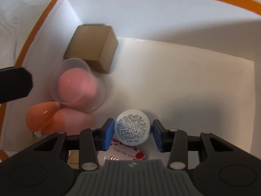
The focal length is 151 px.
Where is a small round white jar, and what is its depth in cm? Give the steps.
Position in the image: (133, 127)
Edge pixels: (132, 146), (133, 109)
Size in pixels = √((133 − 132)² + (146 − 109)²) = 37 px
True size ≈ 3.9 cm
Distance = focal length × true size / size in pixels = 151 × 3.9 / 37 = 15.9 cm
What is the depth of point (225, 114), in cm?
18.1
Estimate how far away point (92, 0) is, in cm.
16.7
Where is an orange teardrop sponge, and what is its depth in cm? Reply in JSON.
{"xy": [41, 117], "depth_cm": 11.4}
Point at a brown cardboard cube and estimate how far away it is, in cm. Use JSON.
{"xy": [91, 47], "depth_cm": 19.4}
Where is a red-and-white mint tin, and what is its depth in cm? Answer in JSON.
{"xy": [128, 153], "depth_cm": 17.3}
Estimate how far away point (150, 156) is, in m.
0.180
